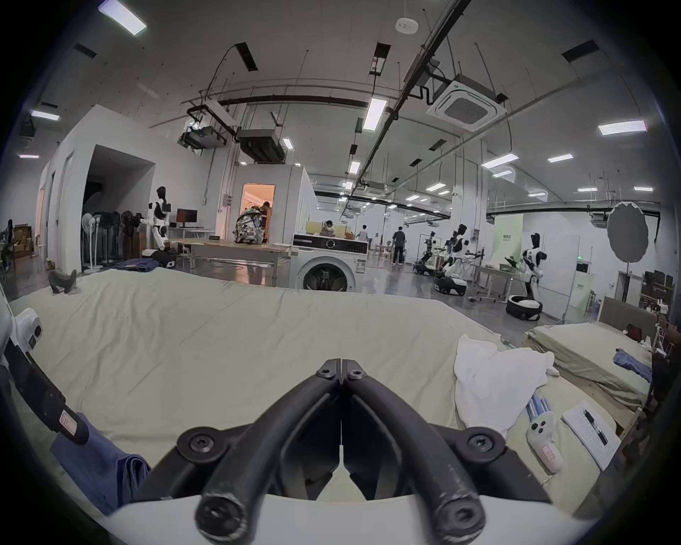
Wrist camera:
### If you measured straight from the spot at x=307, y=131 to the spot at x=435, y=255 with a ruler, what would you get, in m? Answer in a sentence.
Taking depth into account, the spot at x=307, y=131 and the spot at x=435, y=255 are 6.57 meters apart.

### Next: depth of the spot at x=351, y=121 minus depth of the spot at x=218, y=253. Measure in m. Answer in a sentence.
Depth-wise, the spot at x=351, y=121 exceeds the spot at x=218, y=253 by 4.53 meters.

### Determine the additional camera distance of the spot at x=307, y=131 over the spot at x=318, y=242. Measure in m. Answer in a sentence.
The spot at x=307, y=131 is farther from the camera than the spot at x=318, y=242 by 4.98 meters.

